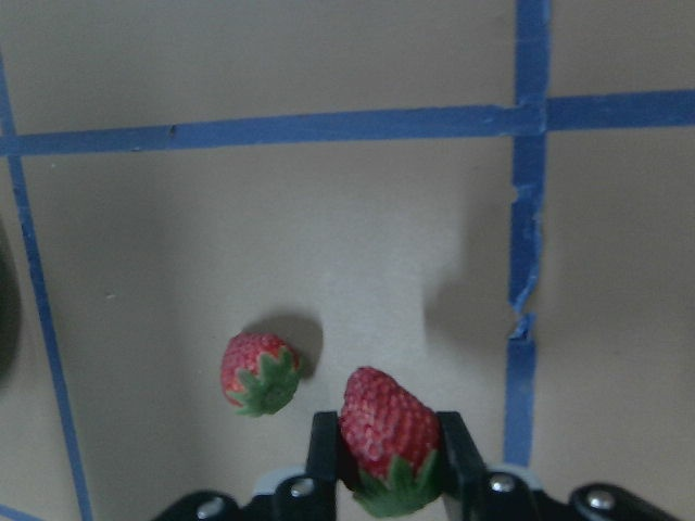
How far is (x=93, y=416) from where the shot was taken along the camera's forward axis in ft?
0.880

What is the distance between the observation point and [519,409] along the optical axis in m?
0.177

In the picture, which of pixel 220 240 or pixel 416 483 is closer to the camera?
pixel 416 483

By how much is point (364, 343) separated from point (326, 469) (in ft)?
0.244

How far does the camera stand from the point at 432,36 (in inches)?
6.25

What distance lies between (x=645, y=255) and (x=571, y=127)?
4.4 centimetres

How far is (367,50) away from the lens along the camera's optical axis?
0.550 feet

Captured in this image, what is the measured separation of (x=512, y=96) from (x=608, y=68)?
2.7 centimetres

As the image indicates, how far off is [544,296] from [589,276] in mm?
15

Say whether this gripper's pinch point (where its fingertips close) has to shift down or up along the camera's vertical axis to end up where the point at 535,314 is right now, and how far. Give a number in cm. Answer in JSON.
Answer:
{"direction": "up", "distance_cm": 4.0}

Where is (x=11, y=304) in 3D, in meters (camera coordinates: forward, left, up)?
(0.272, 0.183, -0.023)

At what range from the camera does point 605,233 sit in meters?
0.154

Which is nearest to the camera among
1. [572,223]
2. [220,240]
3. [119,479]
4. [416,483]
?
[416,483]

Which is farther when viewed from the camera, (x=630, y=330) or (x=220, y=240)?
(x=220, y=240)

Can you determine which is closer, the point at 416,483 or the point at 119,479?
the point at 416,483

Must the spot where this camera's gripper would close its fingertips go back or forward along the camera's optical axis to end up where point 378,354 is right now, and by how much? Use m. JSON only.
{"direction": "forward", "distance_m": 0.033}

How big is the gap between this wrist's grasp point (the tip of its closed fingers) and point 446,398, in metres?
0.036

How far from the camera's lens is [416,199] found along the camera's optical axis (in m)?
0.173

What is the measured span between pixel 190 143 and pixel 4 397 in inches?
8.28

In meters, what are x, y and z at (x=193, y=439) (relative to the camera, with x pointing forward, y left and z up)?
(0.243, 0.075, -0.085)

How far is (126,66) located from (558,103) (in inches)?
6.58

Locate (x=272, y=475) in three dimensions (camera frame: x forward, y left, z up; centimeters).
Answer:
(22.6, 3.5, -9.6)

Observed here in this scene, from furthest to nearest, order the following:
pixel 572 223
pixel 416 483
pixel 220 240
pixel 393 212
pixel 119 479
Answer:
pixel 119 479 → pixel 220 240 → pixel 393 212 → pixel 572 223 → pixel 416 483

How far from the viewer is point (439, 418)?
15.3 cm

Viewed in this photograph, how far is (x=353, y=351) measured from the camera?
0.648ft

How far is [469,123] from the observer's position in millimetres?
161

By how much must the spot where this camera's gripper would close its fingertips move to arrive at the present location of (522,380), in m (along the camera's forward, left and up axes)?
(0.014, -0.048, 0.017)
